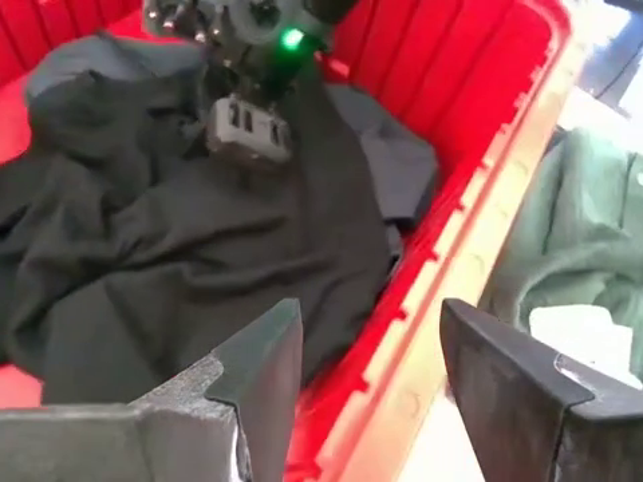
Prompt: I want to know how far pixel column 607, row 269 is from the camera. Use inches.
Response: 12.3 inches.

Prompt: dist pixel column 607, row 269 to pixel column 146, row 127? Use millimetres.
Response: 355 millimetres.

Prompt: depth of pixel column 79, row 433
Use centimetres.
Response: 3.6 centimetres.

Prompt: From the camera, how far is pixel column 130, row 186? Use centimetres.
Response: 30.1 centimetres.

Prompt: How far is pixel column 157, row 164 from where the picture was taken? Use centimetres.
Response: 31.4 centimetres.

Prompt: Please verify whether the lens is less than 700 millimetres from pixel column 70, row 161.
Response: Yes.

